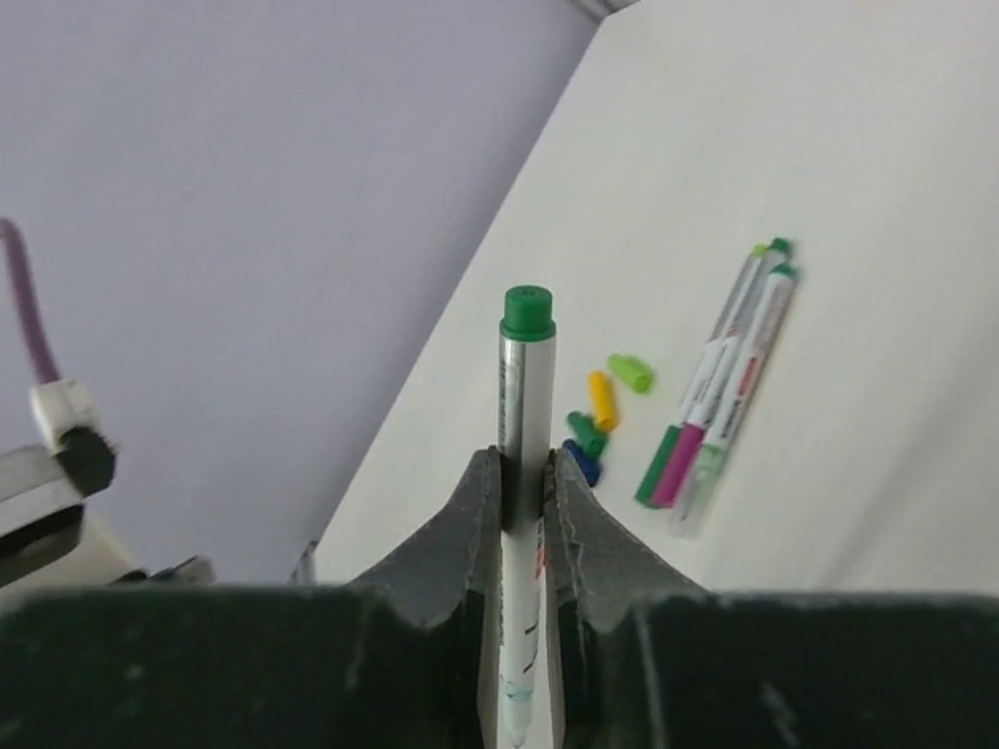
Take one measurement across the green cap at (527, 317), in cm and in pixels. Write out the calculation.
True size ≈ 1.2 cm
Edges: (527, 285), (527, 341)
Size in the image = 341 - 285 = 56 px
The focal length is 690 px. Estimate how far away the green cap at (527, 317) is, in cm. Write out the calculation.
Depth = focal length × true size / size in the image = 690 × 1.2 / 56 = 14.8 cm
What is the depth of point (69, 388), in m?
0.215
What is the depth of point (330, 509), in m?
0.852
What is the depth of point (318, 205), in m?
0.753
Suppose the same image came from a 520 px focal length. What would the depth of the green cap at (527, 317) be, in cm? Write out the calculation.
Depth = focal length × true size / size in the image = 520 × 1.2 / 56 = 11.1 cm
